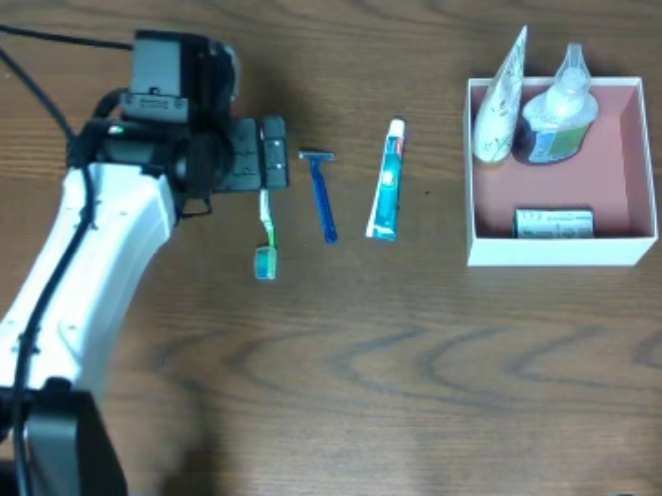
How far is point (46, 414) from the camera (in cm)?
41.6
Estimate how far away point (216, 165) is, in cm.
70.8
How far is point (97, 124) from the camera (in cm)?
59.1
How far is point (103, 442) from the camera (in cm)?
45.2
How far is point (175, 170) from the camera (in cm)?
58.5
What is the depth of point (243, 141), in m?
0.75
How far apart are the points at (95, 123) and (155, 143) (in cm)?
5.3
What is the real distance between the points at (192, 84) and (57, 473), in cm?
33.0
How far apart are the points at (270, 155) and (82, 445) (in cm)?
39.3
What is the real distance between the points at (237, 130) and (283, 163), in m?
0.05
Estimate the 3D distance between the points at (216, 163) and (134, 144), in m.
0.14
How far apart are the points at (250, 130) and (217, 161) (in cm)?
5.3
